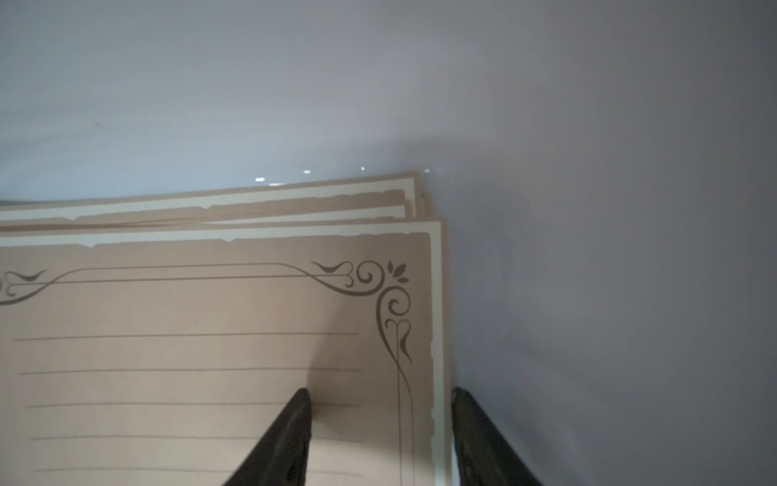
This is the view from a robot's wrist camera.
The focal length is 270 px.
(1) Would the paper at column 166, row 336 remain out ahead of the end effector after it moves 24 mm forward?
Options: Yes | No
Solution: No
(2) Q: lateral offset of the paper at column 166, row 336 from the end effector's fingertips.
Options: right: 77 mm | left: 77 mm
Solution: left: 77 mm
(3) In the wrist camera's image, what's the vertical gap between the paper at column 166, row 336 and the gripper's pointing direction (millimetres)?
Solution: Up: 16 mm.
